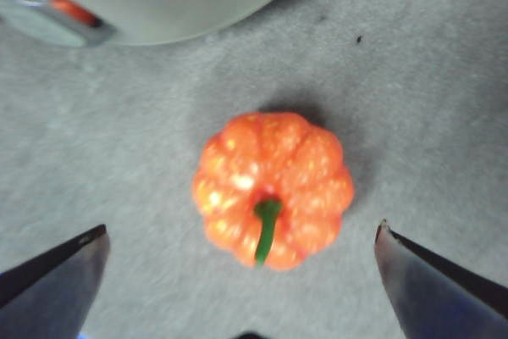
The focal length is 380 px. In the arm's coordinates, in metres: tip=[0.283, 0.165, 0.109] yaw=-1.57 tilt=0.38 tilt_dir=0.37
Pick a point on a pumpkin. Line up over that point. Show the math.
Pumpkin: pixel (273, 191)
Going straight down, the gripper lands at: (256, 214)
Gap right in the picture ≈ 0.008 m
Gap up in the picture ≈ 0.011 m
Picture right, in the arm's axes = (cos(yaw), sin(yaw)) = (cos(-1.57), sin(-1.57)) = (0.001, -1.000)
Picture up, in the arm's axes = (-sin(yaw), cos(yaw)) = (1.000, 0.001)
Move = gap right × picture right + gap up × picture up = 0.008 × (0.001, -1.000) + 0.011 × (1.000, 0.001) = (0.011, -0.008) m
Target = tip + move = (0.283, 0.165) + (0.011, -0.008) = (0.294, 0.157) m
Distance to move = √(0.011² + (-0.008)²) = 0.014 m
Already lined up (within 0.02 m)? 0.014 < 0.02, so yes
